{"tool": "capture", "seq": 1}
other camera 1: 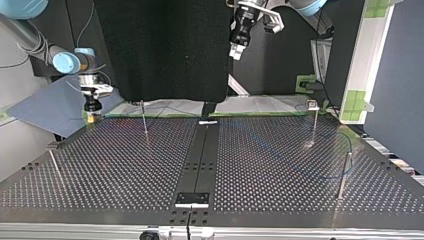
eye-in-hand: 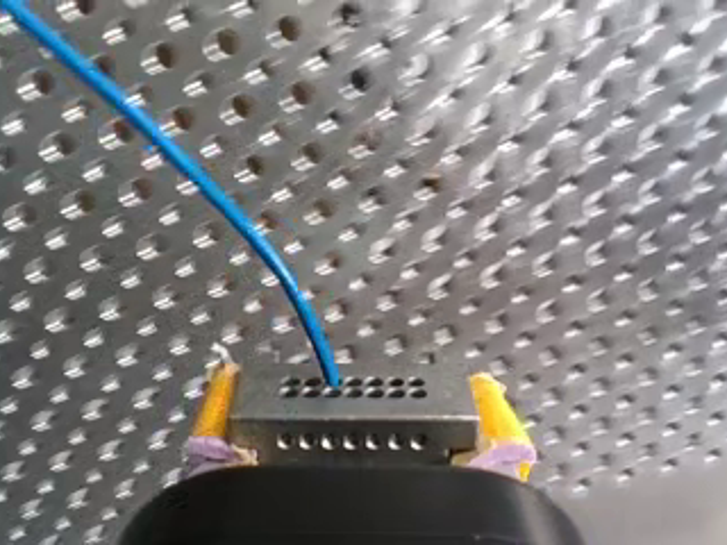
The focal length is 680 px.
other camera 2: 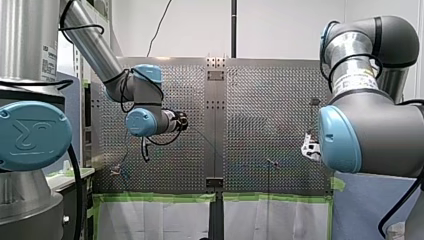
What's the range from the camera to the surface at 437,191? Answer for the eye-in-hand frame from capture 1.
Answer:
about 23 cm
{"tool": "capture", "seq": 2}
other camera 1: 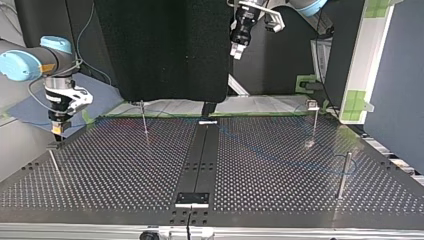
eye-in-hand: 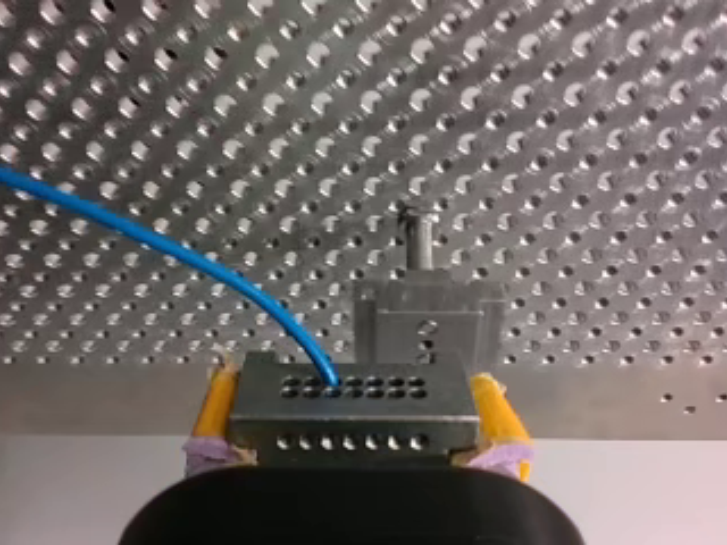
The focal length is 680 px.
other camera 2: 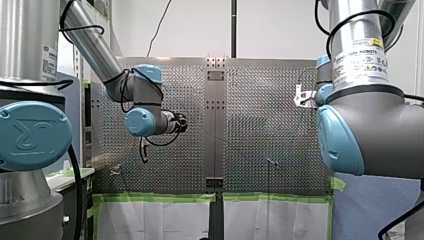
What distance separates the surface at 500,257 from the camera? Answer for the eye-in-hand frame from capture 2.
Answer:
about 33 cm
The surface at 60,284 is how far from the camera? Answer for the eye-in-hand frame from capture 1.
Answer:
about 23 cm
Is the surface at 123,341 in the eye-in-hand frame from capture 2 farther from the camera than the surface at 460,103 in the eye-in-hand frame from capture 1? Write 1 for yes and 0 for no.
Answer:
1
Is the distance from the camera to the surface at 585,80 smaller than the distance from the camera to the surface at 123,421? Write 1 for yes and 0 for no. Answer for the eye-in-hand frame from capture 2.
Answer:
1
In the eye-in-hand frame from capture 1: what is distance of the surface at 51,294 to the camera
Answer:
about 23 cm
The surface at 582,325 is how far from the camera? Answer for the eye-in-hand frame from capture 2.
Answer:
about 35 cm
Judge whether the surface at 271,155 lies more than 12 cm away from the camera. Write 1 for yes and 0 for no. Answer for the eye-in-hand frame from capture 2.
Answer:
1
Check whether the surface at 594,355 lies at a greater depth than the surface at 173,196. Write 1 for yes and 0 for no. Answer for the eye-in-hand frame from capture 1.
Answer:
1
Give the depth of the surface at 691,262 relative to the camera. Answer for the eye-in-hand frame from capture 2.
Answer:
about 33 cm
